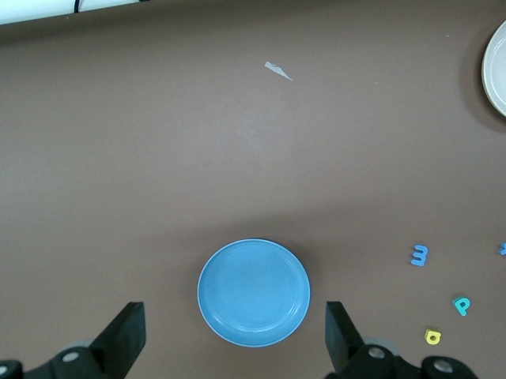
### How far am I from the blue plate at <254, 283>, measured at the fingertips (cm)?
40.2 cm

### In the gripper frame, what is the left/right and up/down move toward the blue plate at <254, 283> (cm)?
0.7 cm to the right; 13.6 cm down

